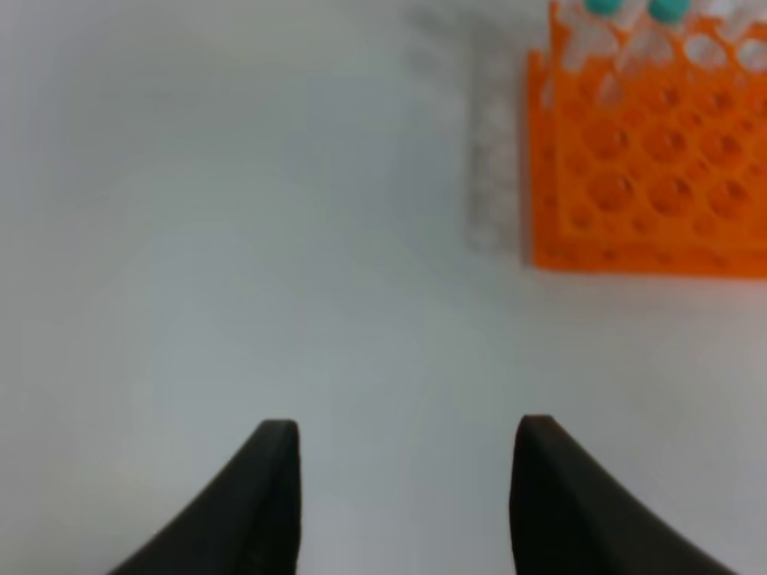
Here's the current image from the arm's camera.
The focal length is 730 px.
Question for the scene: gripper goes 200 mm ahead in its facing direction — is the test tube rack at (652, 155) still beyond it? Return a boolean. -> true
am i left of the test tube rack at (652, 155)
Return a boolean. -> true
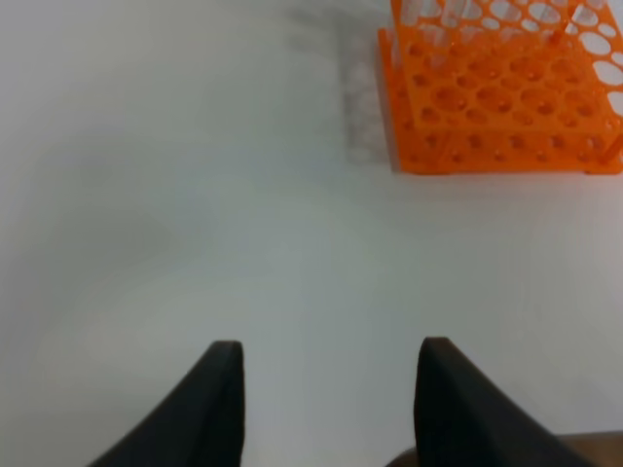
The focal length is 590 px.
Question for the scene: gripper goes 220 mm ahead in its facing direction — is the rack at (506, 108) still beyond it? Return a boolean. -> true
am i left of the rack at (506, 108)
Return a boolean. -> true
